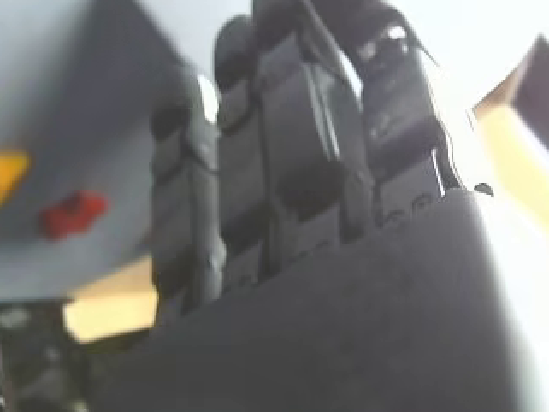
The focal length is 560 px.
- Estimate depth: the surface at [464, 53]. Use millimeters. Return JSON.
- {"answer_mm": 242}
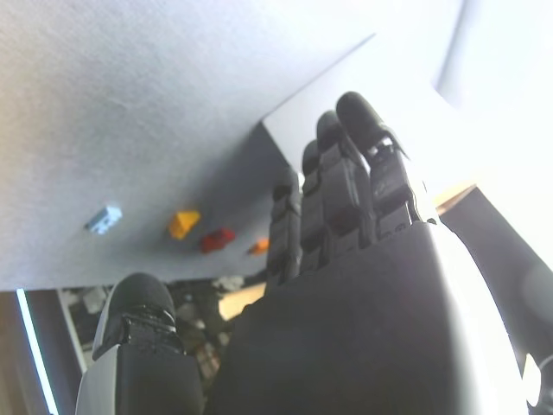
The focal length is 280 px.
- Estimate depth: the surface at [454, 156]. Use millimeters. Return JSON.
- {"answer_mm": 232}
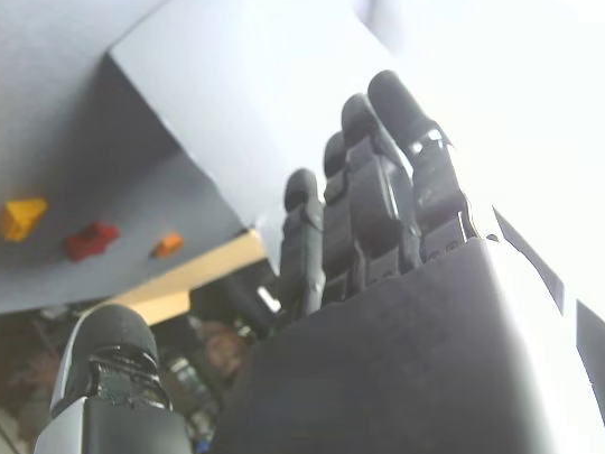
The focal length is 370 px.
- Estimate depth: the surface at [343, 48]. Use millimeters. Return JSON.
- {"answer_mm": 240}
